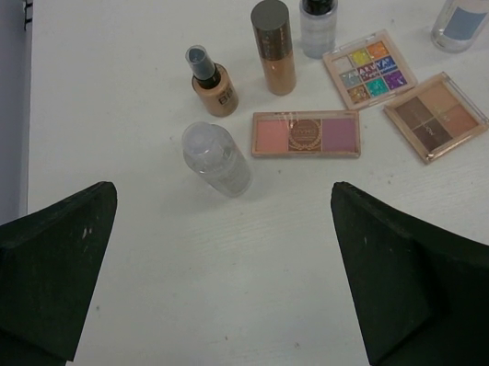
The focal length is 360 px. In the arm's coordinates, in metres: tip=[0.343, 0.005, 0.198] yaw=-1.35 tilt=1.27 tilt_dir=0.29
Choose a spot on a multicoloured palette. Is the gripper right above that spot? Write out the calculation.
Multicoloured palette: pixel (437, 118)
Going straight down, the gripper lands at: (276, 246)
Offset right in the picture ≈ 0.157 m
Offset up in the picture ≈ 0.111 m
Picture right, in the arm's axes = (cos(yaw), sin(yaw)) = (cos(-1.35), sin(-1.35)) = (0.219, -0.976)
Picture up, in the arm's axes = (-sin(yaw), cos(yaw)) = (0.976, 0.219)
Move = offset right × picture right + offset up × picture up = 0.157 × (0.219, -0.976) + 0.111 × (0.976, 0.219) = (0.143, -0.129) m
Goal = tip + move = (0.343, 0.005) + (0.143, -0.129) = (0.486, -0.124) m
Length of the move = √(0.143² + (-0.129)²) = 0.193 m
Lined up (within 0.02 m)? 0.193 ≥ 0.02, so no
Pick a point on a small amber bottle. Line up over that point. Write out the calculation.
Small amber bottle: pixel (212, 85)
Going straight down, the gripper lands at: (276, 246)
Offset right in the picture ≈ -0.047 m
Offset up in the picture ≈ 0.140 m
Picture right, in the arm's axes = (cos(yaw), sin(yaw)) = (cos(-1.35), sin(-1.35)) = (0.219, -0.976)
Picture up, in the arm's axes = (-sin(yaw), cos(yaw)) = (0.976, 0.219)
Move = offset right × picture right + offset up × picture up = -0.047 × (0.219, -0.976) + 0.140 × (0.976, 0.219) = (0.126, 0.077) m
Goal = tip + move = (0.343, 0.005) + (0.126, 0.077) = (0.469, 0.082) m
Length of the move = √(0.126² + 0.077²) = 0.148 m
Already lined up (within 0.02 m)? 0.148 ≥ 0.02, so no
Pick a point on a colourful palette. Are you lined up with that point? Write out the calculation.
Colourful palette: pixel (369, 71)
Going straight down, the gripper lands at: (276, 246)
Offset right in the picture ≈ 0.102 m
Offset up in the picture ≈ 0.168 m
Picture right, in the arm's axes = (cos(yaw), sin(yaw)) = (cos(-1.35), sin(-1.35)) = (0.219, -0.976)
Picture up, in the arm's axes = (-sin(yaw), cos(yaw)) = (0.976, 0.219)
Move = offset right × picture right + offset up × picture up = 0.102 × (0.219, -0.976) + 0.168 × (0.976, 0.219) = (0.186, -0.063) m
Goal = tip + move = (0.343, 0.005) + (0.186, -0.063) = (0.529, -0.058) m
Length of the move = √(0.186² + (-0.063)²) = 0.196 m
Lined up (within 0.02 m)? 0.196 ≥ 0.02, so no
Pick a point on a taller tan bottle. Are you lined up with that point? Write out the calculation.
Taller tan bottle: pixel (269, 17)
Going straight down, the gripper lands at: (276, 246)
Offset right in the picture ≈ 0.014 m
Offset up in the picture ≈ 0.158 m
Picture right, in the arm's axes = (cos(yaw), sin(yaw)) = (cos(-1.35), sin(-1.35)) = (0.219, -0.976)
Picture up, in the arm's axes = (-sin(yaw), cos(yaw)) = (0.976, 0.219)
Move = offset right × picture right + offset up × picture up = 0.014 × (0.219, -0.976) + 0.158 × (0.976, 0.219) = (0.157, 0.021) m
Goal = tip + move = (0.343, 0.005) + (0.157, 0.021) = (0.500, 0.026) m
Length of the move = √(0.157² + 0.021²) = 0.158 m
Lined up (within 0.02 m)? 0.158 ≥ 0.02, so no
